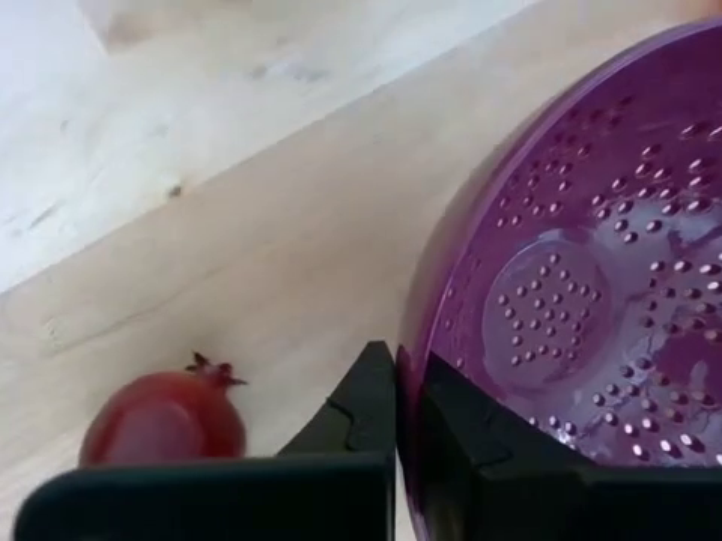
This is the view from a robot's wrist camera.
How far does the dark red ball seen at column 161, row 424 lie from the point of view of this shot? Tell me briefly.
The camera is 5.3 inches from the dark red ball seen at column 161, row 424.
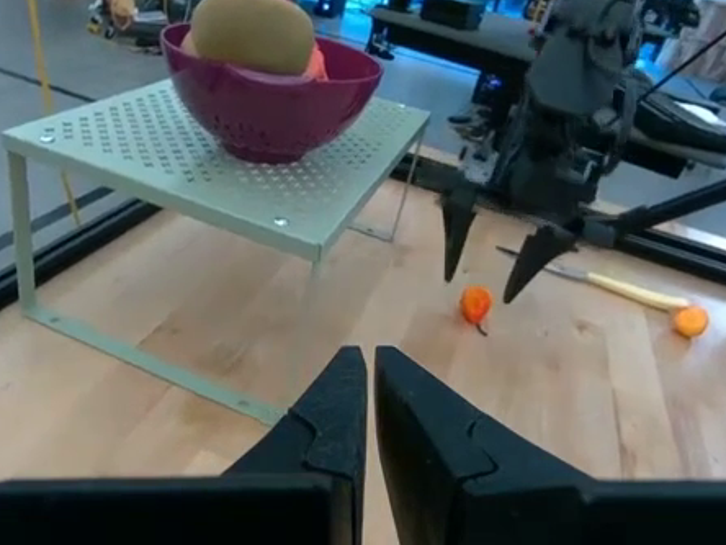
How far does the spot at column 226, row 306 lie from the point of view of this shot? Tell me briefly.
The camera is 18.4 inches from the spot at column 226, row 306.
